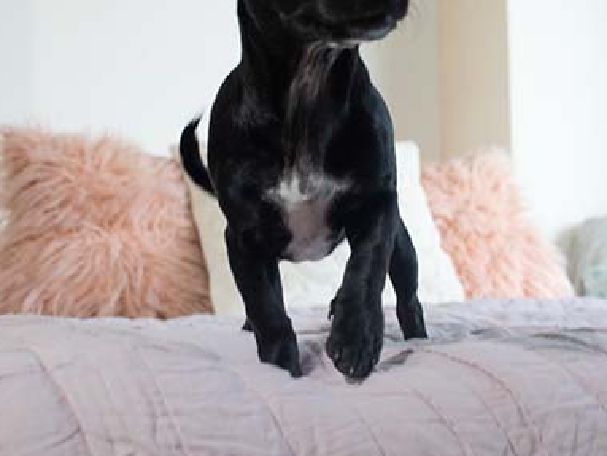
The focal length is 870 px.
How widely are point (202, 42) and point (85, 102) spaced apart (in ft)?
1.05

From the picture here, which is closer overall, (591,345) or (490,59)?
(591,345)

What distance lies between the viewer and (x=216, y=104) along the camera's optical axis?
626 millimetres

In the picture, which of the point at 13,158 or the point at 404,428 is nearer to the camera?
the point at 404,428

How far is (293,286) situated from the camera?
1.46 metres

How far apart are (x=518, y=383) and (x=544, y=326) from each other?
0.93ft

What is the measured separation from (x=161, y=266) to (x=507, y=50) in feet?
3.79

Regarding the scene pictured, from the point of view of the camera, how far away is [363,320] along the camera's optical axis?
0.59 m

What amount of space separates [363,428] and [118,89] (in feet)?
5.48

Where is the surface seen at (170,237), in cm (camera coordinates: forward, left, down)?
(155, 24, 2)

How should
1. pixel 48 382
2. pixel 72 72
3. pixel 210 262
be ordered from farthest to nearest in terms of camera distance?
pixel 72 72
pixel 210 262
pixel 48 382

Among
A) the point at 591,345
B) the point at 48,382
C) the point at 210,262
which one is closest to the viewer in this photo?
the point at 48,382

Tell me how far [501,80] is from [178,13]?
0.82m

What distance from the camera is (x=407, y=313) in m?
0.72

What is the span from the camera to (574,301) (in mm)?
1378

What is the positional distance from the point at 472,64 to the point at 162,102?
82 centimetres

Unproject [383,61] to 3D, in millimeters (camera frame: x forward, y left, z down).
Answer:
(2350, -214, -447)

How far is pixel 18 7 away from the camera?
78.5 inches

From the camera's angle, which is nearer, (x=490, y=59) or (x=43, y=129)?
(x=43, y=129)

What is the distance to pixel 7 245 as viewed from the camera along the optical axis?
1506 millimetres

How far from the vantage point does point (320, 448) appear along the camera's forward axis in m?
0.52

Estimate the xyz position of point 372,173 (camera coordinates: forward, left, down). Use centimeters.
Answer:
(60, -5, -4)

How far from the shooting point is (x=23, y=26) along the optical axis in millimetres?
2000
